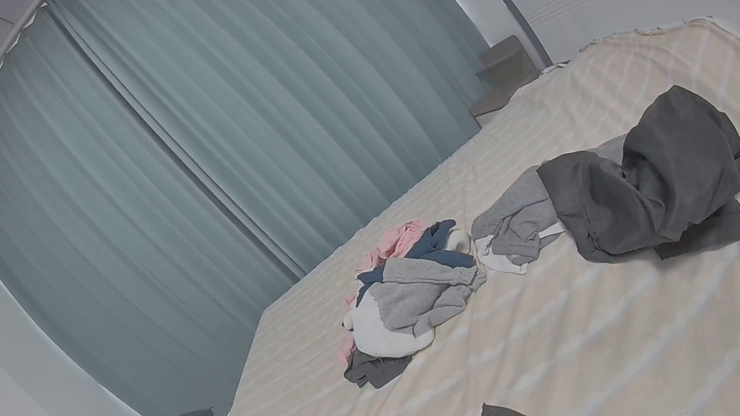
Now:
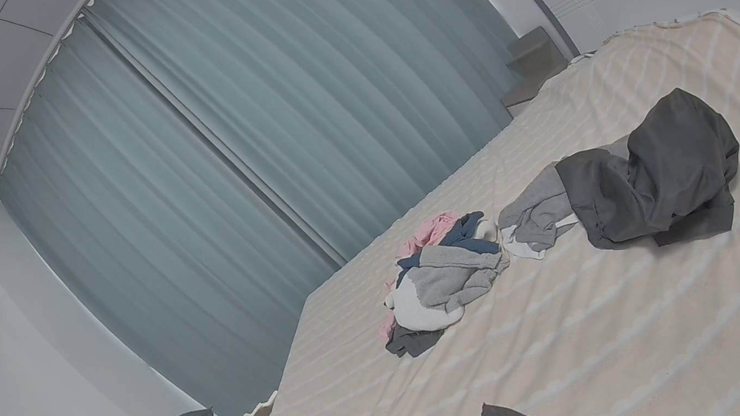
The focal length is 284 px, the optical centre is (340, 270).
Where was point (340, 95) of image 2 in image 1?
[303, 96]
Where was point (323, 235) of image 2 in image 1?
[281, 245]
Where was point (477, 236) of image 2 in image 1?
[449, 247]
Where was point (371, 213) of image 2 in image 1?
[332, 222]
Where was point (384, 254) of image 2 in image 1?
[345, 266]
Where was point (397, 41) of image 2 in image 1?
[365, 44]
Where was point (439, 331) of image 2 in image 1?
[406, 358]
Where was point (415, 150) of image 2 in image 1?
[380, 158]
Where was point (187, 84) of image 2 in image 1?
[143, 79]
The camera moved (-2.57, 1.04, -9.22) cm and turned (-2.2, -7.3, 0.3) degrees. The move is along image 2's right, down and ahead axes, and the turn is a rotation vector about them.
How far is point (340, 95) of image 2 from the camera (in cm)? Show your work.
Same point in image 1: (303, 96)
Lens distortion: too large to triangulate
Estimated depth ≈ 132.4 cm
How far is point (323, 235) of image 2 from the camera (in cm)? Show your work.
Same point in image 1: (281, 245)
Lens distortion: small
Without the rotation = (281, 245) rotated by (2.2, 7.3, -0.3) degrees = (318, 235)
Disparity in x = 318 − 323 = -5 px, too small to triangulate
Estimated depth ≈ 157.5 cm
